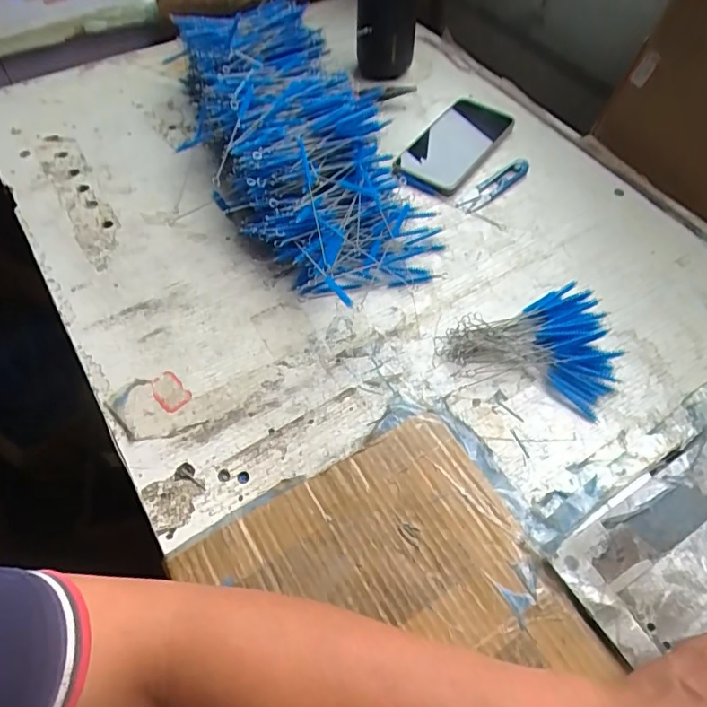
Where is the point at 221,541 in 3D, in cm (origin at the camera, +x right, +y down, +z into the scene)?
(-9.0, 12.8, 36.3)

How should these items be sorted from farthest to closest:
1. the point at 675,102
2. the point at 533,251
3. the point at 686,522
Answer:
1. the point at 675,102
2. the point at 533,251
3. the point at 686,522

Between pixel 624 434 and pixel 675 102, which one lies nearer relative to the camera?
pixel 624 434

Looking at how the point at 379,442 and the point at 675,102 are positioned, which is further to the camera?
the point at 675,102

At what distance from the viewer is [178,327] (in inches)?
18.38

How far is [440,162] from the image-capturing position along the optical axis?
117.2 centimetres

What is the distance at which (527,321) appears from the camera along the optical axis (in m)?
0.47

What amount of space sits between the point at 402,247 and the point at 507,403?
0.590 feet

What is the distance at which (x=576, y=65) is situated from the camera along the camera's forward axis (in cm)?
81.3

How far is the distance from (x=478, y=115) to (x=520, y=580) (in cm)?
53.1

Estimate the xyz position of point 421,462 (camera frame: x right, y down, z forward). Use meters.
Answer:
(0.050, 0.081, 0.396)

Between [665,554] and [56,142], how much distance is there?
70.4cm

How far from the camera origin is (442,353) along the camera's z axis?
1.490 ft

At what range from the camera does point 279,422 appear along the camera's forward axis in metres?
0.42

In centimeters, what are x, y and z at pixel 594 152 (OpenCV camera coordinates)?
(27.9, -23.2, 61.6)

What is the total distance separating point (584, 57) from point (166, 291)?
72.1 cm

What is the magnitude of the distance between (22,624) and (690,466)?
1.389ft

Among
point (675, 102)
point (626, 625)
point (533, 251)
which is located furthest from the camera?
point (675, 102)

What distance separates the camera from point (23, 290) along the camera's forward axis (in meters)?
1.14

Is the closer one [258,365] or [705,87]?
[258,365]

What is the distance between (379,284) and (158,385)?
21.4cm

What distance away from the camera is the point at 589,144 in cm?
62.2

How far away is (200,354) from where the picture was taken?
0.45 meters
